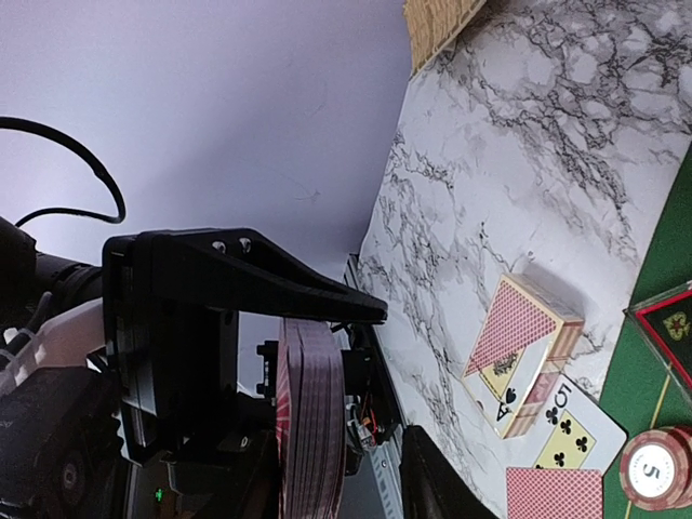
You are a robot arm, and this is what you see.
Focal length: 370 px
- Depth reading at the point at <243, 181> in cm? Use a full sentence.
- In camera coordinates, the point at <243, 181> has a depth of 53.9 centimeters.
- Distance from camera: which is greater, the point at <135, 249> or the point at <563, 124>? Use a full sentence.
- Between the point at <135, 249> and the point at <563, 124>, the object deeper in the scene is the point at <563, 124>.
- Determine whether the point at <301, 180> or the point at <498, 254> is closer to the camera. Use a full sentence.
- Between the point at <301, 180> and the point at <498, 254>, the lens is nearest to the point at <498, 254>.
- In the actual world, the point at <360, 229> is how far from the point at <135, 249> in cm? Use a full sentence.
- Between the point at <360, 229> and the point at <135, 249>, the distance is 52.0 centimeters.
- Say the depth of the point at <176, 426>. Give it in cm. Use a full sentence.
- The depth of the point at <176, 426> is 14.0 centimeters.
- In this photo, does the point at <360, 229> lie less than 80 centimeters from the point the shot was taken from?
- Yes
